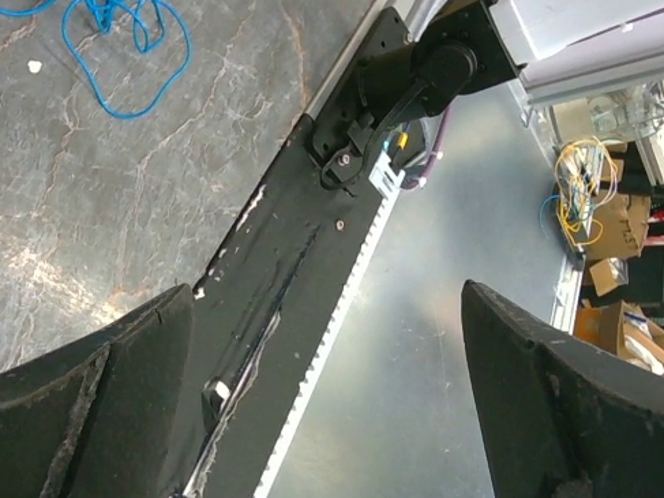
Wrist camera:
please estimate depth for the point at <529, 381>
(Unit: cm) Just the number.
9.9
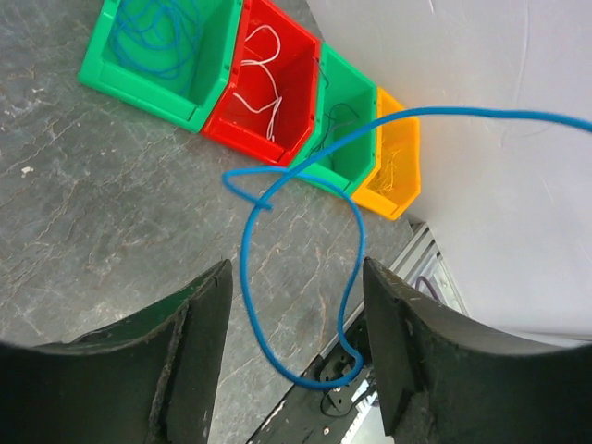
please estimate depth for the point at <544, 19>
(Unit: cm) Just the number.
48.0
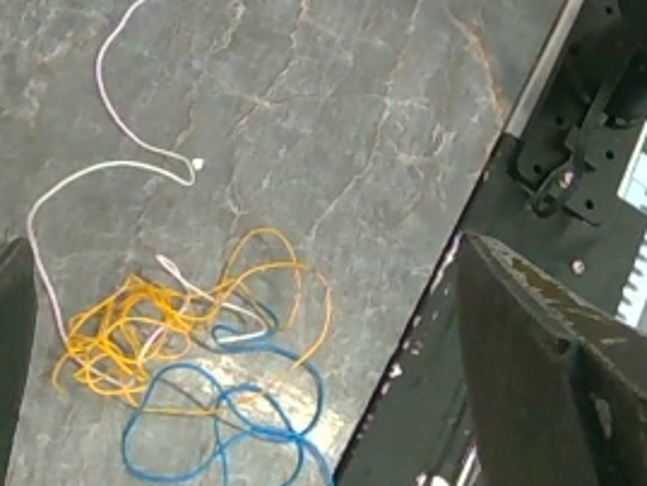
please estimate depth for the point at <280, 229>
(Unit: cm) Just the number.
53.7
